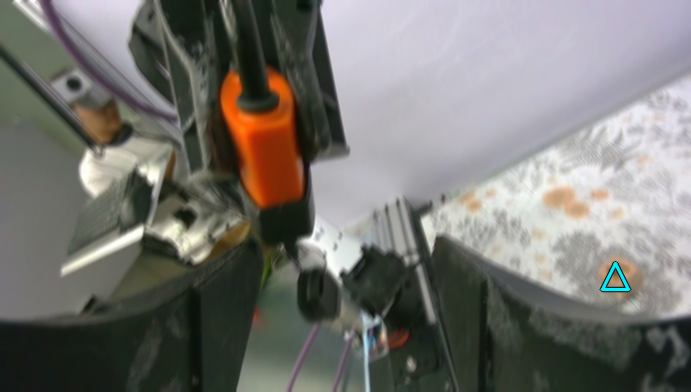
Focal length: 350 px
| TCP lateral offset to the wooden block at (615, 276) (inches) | right by 12.1 |
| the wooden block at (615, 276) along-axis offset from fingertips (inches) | 4.3 |
